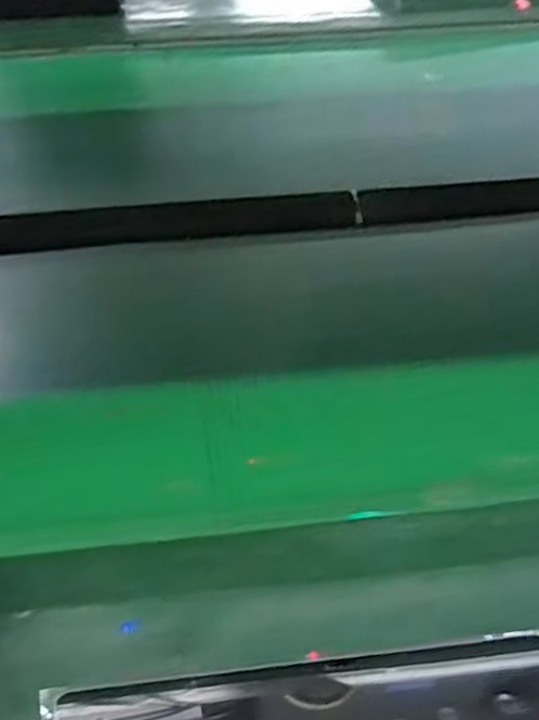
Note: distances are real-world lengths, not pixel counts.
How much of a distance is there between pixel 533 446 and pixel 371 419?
0.139m

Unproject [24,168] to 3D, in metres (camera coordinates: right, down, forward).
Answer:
(-0.311, -0.233, 1.040)

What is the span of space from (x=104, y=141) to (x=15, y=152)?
111 millimetres

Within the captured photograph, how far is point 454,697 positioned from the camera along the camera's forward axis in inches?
13.20

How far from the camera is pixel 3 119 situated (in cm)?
101.0

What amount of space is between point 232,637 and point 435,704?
12.3 cm

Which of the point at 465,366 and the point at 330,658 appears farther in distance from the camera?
the point at 465,366

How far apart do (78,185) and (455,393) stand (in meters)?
0.628

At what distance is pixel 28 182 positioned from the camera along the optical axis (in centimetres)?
104.7

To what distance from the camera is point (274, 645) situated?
404 mm

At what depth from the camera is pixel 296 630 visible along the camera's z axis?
0.412 m

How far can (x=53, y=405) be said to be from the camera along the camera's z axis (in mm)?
637

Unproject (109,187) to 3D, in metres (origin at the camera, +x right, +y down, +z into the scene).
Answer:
(-0.211, -0.218, 1.083)

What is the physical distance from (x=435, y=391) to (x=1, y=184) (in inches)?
25.68

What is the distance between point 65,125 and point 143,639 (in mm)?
786

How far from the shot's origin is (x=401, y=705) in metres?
0.334

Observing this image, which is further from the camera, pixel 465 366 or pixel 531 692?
pixel 465 366

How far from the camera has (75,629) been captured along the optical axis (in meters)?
0.411

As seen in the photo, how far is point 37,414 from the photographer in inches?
24.85

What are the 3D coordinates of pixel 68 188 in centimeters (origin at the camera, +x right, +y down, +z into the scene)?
(-26.2, -21.4, 106.8)
